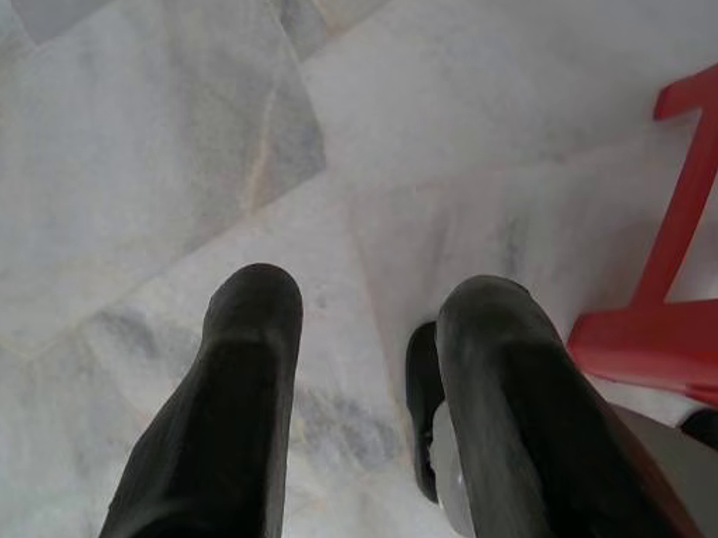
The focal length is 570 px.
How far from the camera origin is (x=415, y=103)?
0.681 metres

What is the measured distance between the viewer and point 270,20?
69.8 cm

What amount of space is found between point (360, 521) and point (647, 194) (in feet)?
1.632

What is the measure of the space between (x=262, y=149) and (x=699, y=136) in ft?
1.509

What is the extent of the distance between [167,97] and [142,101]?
33mm

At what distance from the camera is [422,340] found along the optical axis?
0.652 meters

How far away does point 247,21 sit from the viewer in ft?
2.294

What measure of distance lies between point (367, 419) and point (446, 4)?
0.499 meters

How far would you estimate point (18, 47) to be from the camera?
28.36 inches

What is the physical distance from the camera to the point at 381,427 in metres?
0.657

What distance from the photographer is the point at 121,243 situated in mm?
693

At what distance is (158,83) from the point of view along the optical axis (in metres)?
0.702

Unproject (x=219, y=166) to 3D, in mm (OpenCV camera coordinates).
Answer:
(-170, -124, 689)

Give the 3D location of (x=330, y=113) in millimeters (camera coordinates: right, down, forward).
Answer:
(-34, -186, 685)

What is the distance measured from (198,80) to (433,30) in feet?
0.953

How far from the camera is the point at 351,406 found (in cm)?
66.0

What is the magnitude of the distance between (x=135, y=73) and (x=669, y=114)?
2.052ft

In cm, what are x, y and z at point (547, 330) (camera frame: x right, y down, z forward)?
(3.3, 1.1, 10.2)
